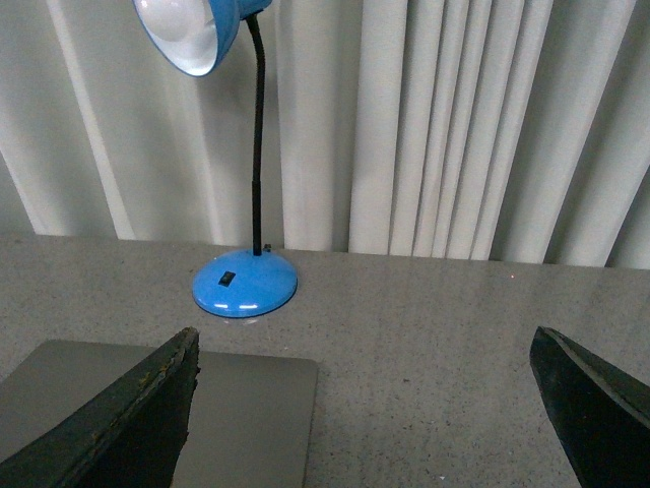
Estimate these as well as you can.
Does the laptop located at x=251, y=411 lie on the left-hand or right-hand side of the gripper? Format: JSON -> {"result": "left"}
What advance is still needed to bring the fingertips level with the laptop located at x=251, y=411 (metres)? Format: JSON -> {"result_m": 0.172}
